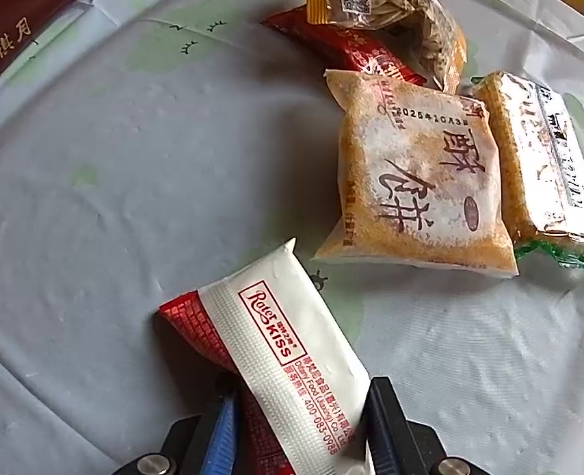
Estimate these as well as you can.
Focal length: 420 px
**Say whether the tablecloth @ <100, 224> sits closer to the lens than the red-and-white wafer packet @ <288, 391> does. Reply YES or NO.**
NO

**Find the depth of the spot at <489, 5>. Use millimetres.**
It's roughly 235 millimetres from the lens.

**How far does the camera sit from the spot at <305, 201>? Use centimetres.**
15.0 centimetres.

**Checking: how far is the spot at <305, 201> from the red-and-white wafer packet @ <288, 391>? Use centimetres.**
Best guess: 7.2 centimetres.

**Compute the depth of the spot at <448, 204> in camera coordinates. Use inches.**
It's about 5.1 inches away.

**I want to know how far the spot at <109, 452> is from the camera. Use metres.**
About 0.105 metres.

